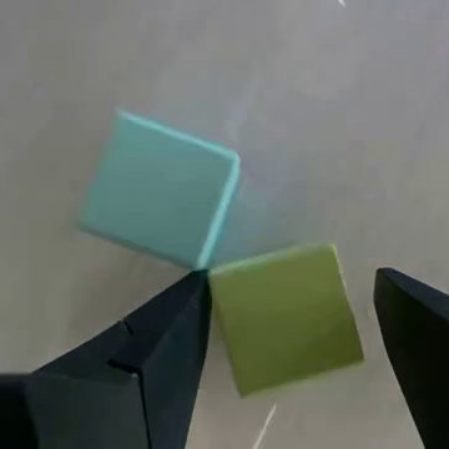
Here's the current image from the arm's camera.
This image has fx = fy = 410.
Left/right direction to push the yellow-green cube located at (286, 317) to the teal cube located at (161, 187): left.
In image terms, the vertical direction the yellow-green cube located at (286, 317) must move to reach the teal cube located at (161, 187) is up.
